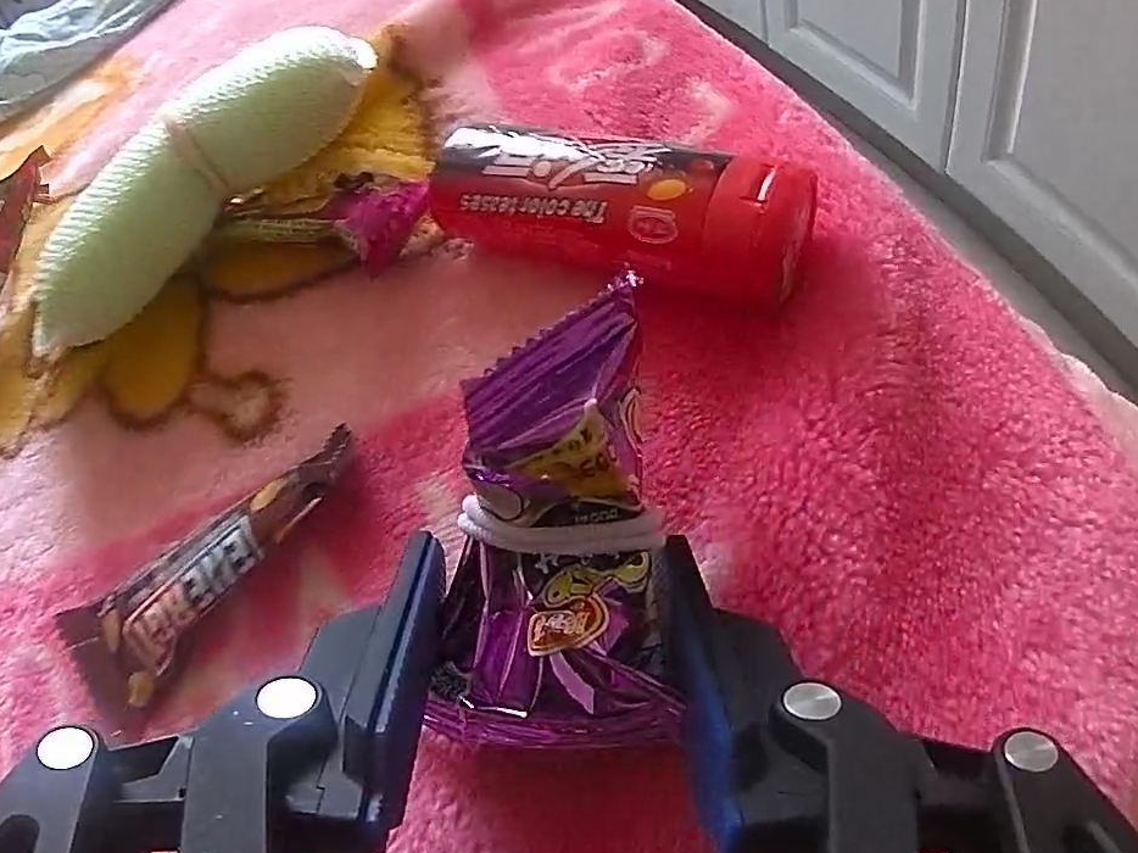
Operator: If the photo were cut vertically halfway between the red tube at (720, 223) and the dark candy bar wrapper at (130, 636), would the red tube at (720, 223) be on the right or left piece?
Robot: Right
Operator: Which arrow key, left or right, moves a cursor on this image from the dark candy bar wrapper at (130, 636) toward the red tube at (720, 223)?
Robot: Right
